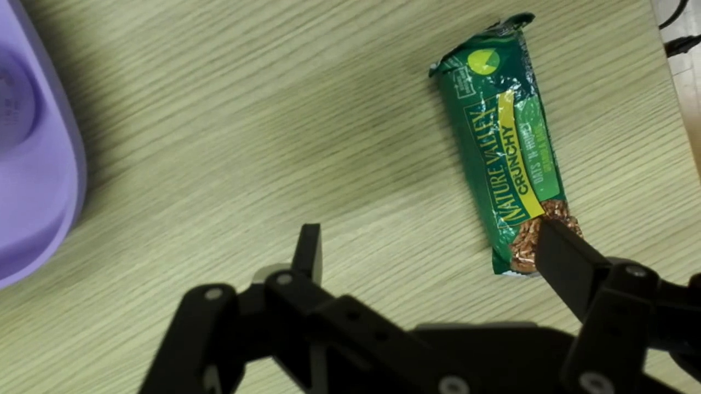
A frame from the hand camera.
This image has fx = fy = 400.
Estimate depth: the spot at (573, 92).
8.4 inches
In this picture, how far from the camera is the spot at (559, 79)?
8.3 inches
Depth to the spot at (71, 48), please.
7.5 inches
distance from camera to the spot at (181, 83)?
7.8 inches
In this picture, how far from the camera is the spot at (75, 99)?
7.7 inches
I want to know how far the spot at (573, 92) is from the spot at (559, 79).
0.4 inches
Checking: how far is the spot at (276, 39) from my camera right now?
7.7 inches
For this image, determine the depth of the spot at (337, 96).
8.1 inches
